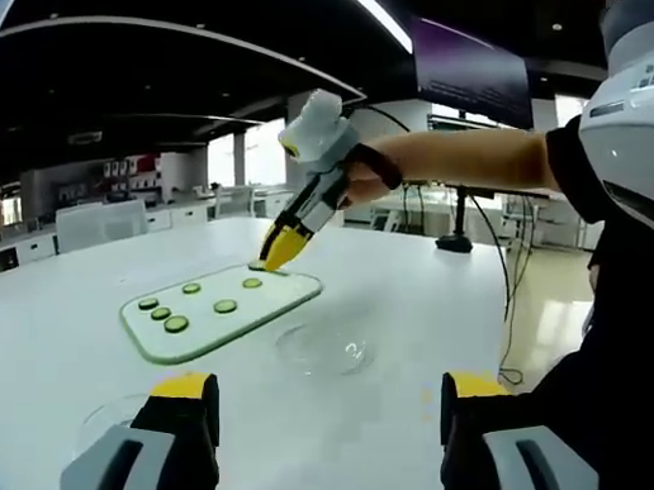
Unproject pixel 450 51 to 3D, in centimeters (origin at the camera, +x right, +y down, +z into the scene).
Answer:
(42.8, -67.6, 67.8)

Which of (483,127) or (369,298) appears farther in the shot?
(483,127)

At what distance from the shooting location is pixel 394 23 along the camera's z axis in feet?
6.375

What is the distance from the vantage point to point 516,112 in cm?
77.0

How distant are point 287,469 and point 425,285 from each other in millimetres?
357

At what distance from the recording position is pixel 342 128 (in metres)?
0.271

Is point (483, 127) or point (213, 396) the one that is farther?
point (483, 127)

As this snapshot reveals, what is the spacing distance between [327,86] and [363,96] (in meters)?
0.810

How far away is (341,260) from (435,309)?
10.52 inches

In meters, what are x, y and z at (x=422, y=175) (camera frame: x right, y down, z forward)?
(0.118, -0.086, 0.309)

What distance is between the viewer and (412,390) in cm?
19.2

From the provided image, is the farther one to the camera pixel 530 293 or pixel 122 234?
pixel 530 293

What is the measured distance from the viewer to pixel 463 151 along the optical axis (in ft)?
0.917

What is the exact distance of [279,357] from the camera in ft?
0.806

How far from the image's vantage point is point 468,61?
696 mm

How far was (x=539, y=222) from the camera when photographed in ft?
10.994

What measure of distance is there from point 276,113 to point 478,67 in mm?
5349
